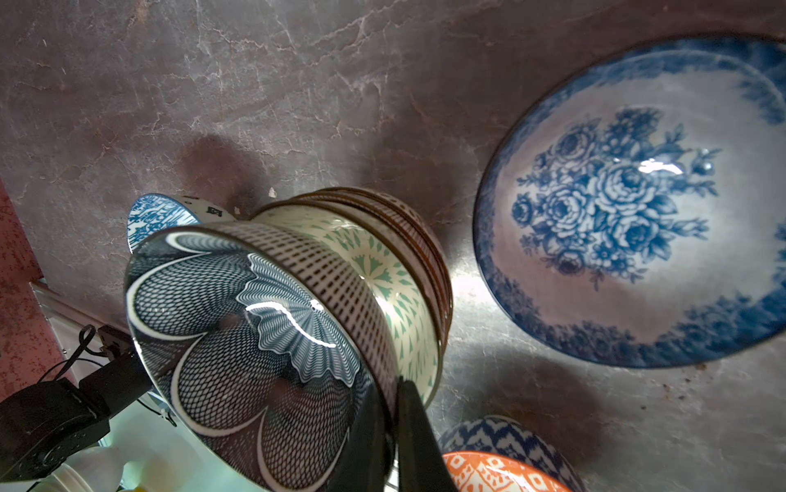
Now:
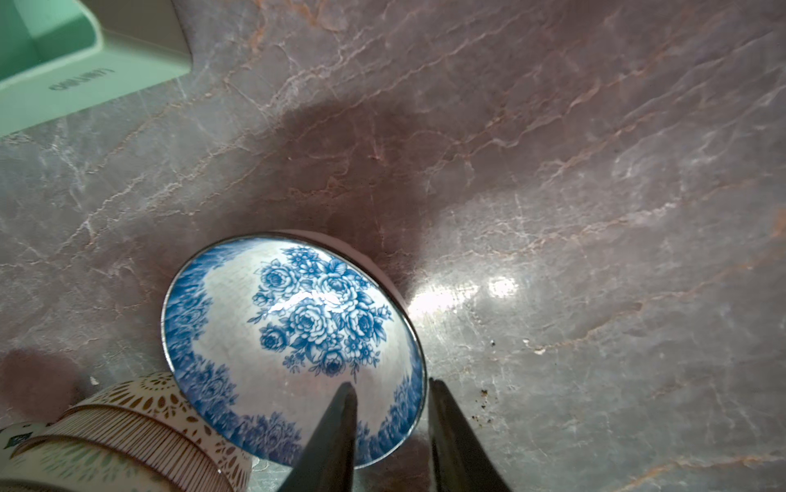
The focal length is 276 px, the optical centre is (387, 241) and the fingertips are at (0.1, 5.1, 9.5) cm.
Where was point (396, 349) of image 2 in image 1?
[692, 270]
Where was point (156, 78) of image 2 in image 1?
out of view
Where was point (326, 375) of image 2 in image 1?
[558, 271]
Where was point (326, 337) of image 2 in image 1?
[573, 234]
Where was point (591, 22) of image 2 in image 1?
out of view
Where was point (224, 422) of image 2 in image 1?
[486, 262]
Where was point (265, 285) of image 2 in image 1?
[556, 148]
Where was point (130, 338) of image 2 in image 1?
[334, 163]
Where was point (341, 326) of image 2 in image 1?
[599, 228]
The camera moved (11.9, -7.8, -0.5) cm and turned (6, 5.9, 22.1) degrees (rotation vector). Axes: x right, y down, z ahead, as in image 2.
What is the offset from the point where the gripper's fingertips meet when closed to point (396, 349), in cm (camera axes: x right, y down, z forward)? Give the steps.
Match in image 1: (692, 270)
Lens distortion: small
With the camera's turn undone = (692, 270) rotated by (-6, -5.9, -22.1) degrees = (629, 194)
Parallax in x = 629 - 396 = 233 px
Pixels from centre = 629 - 387 = 242 px
Depth = (focal length * move right - pixels from centre * move ahead) / parallax = (276 * 11.9 - 242 * (-0.5)) / 233 = (3284.4 - (-121)) / 233 = 3405.4 / 233 = 14.6 cm
Right of the camera ≈ 0.4 cm
Down from the camera ≈ 5.3 cm
From the fingertips = (right, down, depth) - fingertips = (0.4, 5.3, 14.6) - (0.1, 5.1, 9.5) = (0.3, 0.2, 5.1) cm
Between the fingers? no
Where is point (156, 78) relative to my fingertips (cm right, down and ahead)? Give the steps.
Match in image 1: out of view, so can't triangulate
Depth ≈ 13.5 cm
Right of the camera ≈ -11.4 cm
Down from the camera ≈ -7.4 cm
From the fingertips = (right, down, depth) - fingertips = (-11.4, -7.4, 13.5) - (0.1, 5.1, 9.5) = (-11.5, -12.5, 4.0) cm
Between the fingers? no
